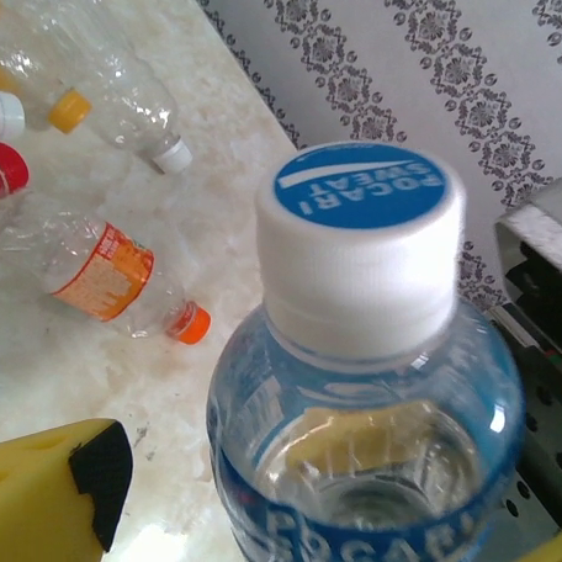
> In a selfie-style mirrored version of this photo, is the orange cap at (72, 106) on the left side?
no
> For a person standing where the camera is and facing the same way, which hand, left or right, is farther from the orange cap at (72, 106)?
right
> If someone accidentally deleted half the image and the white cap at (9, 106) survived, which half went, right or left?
right
